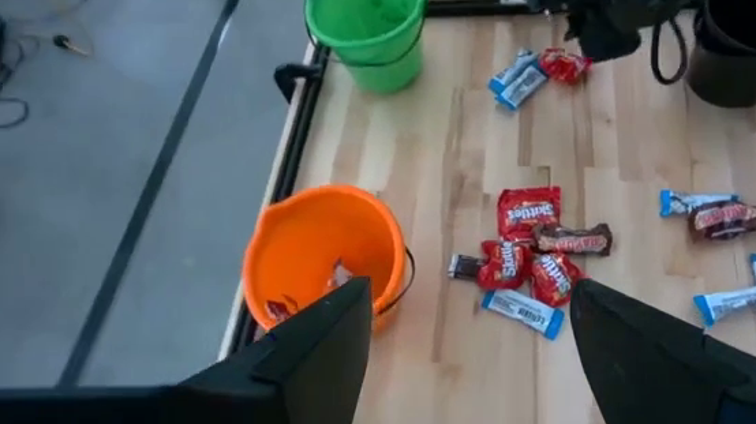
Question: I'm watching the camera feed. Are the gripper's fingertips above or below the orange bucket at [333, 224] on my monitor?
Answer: Below.

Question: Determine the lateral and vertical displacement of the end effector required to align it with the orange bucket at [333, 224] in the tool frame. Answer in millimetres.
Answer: Left 127 millimetres, down 125 millimetres.

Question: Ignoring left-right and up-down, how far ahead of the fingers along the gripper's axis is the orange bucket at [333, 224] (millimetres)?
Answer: About 386 millimetres.

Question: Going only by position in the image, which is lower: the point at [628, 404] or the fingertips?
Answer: The point at [628, 404].

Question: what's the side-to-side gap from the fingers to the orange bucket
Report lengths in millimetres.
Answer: Left 127 millimetres.

